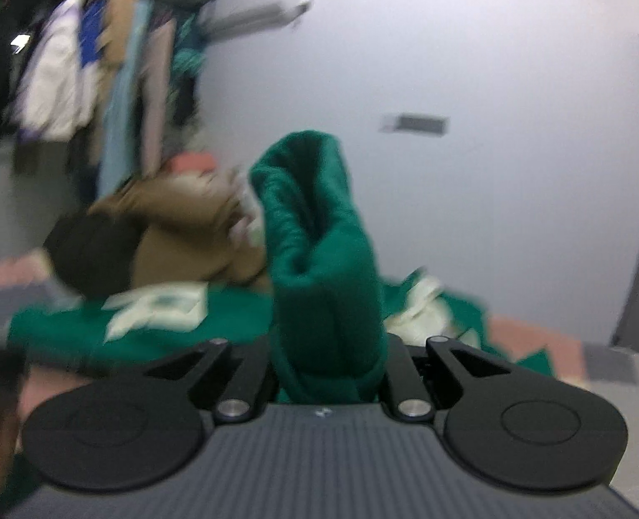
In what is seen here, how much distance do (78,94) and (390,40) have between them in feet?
5.303

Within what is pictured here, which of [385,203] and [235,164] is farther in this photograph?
[235,164]

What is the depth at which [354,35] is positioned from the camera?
1483 mm

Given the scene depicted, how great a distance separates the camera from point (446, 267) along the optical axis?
1584 millimetres

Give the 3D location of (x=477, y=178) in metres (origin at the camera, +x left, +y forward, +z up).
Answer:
(-0.802, 1.407, 0.404)

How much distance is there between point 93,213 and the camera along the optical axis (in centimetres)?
59.8

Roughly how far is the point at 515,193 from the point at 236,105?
184.0 cm

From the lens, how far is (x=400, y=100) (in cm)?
148.6

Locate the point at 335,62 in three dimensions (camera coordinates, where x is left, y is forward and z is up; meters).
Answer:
(-0.089, 1.581, 1.159)

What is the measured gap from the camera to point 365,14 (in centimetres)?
141.1

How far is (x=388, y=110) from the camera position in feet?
5.015

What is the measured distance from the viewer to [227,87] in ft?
6.361

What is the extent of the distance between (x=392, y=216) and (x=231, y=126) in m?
1.276

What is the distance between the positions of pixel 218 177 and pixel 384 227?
3.963ft

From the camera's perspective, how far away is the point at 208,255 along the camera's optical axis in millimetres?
612

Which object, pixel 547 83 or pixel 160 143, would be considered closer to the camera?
pixel 547 83

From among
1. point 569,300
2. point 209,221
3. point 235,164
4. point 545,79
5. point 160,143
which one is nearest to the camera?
point 209,221

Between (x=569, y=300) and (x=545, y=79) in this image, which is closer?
(x=545, y=79)

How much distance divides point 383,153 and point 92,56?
1.583m

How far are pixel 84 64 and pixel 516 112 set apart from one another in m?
2.069

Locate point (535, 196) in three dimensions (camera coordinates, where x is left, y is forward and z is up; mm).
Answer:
(-1086, 1281, 307)

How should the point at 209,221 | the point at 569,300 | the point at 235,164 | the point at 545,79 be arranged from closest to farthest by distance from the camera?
the point at 209,221
the point at 545,79
the point at 569,300
the point at 235,164

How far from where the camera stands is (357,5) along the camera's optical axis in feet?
4.631
